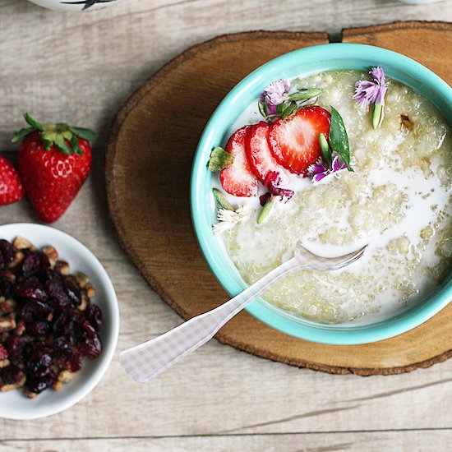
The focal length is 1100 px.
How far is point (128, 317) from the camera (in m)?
0.604
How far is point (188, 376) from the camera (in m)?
0.608
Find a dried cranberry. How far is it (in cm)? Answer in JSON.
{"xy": [89, 342], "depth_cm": 58.1}
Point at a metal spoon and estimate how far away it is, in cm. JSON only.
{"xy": [213, 320], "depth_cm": 52.5}
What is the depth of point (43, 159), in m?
0.576
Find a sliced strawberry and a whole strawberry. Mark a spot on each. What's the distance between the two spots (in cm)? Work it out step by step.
Sliced strawberry: at (239, 168), depth: about 53.9 cm
Whole strawberry: at (53, 164), depth: about 57.6 cm
Offset across the image: about 9.7 cm
Depth offset = 57.6 - 53.9 = 3.7 cm
Straight-line distance = sqrt(offset across the image^2 + depth offset^2) = sqrt(9.7^2 + 3.7^2) = 10.4 cm
